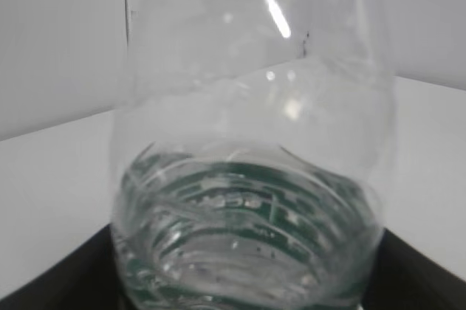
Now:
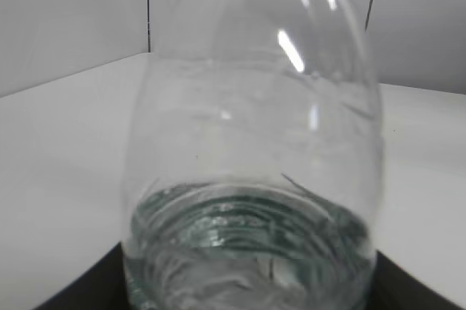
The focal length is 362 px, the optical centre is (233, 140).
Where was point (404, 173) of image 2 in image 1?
out of view
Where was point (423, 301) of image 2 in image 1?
on the gripper
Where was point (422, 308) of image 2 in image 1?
on the gripper
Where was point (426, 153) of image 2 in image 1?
out of view
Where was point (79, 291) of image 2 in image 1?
on the gripper
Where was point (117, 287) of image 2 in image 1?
on the gripper
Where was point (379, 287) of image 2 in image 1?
on the gripper
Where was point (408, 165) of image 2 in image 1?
out of view
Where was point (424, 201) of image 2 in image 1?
out of view
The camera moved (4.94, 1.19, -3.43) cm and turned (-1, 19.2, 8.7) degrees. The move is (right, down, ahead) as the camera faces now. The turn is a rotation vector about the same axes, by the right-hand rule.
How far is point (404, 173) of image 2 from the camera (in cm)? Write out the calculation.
In image 1: out of view, so can't triangulate
Estimated depth ≈ 34.1 cm
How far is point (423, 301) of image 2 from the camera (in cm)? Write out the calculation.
In image 1: it moves with the camera, so can't triangulate
Estimated depth ≈ 7.4 cm
